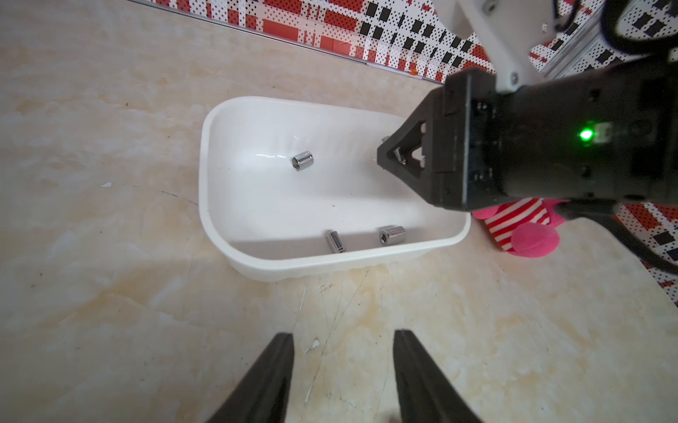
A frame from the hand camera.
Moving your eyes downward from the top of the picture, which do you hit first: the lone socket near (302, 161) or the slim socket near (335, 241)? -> the lone socket
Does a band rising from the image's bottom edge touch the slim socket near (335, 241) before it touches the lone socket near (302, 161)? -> yes
